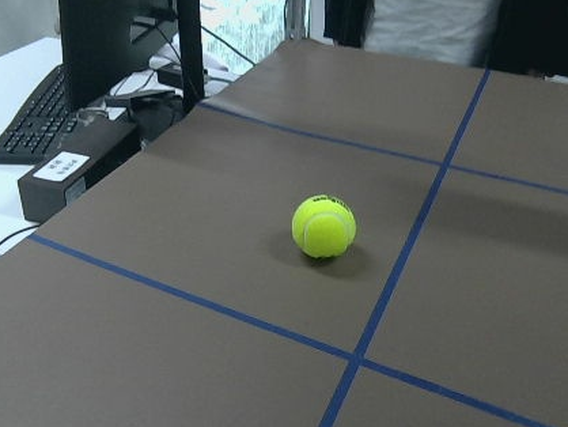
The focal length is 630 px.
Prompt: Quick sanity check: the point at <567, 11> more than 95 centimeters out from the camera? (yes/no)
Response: Yes.

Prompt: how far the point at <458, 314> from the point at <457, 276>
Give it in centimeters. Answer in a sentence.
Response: The vector from the point at <458, 314> to the point at <457, 276> has a length of 6.9 centimeters.

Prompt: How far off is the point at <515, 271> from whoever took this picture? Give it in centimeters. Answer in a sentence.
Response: From where the picture was taken, the point at <515, 271> is about 77.6 centimeters away.

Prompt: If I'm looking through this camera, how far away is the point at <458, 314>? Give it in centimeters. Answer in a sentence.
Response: Measured from the camera, the point at <458, 314> is 69.8 centimeters away.

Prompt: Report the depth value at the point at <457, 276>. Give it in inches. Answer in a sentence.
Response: The point at <457, 276> appears at a camera distance of 29.8 inches.

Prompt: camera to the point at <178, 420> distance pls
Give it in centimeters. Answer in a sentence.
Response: Relative to the camera, the point at <178, 420> sits at a depth of 54.4 centimeters.

